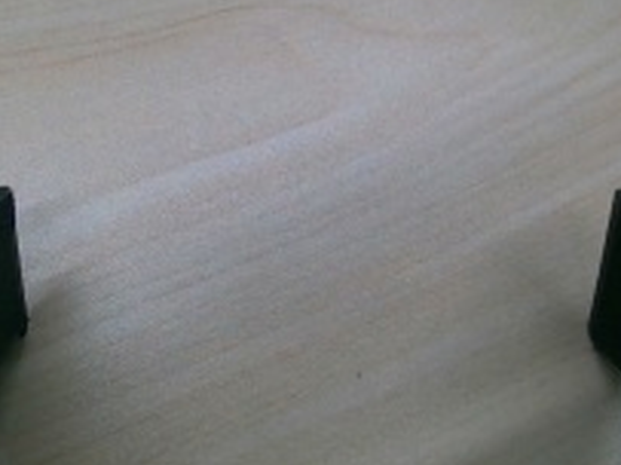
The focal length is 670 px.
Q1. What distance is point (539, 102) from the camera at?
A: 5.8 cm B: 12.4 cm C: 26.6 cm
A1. B

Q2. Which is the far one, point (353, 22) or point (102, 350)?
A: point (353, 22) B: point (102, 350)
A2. A

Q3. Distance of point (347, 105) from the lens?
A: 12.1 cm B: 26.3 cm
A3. A

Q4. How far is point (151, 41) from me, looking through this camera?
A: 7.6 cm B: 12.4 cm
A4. B

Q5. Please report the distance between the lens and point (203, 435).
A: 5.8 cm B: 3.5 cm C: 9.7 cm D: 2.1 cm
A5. C

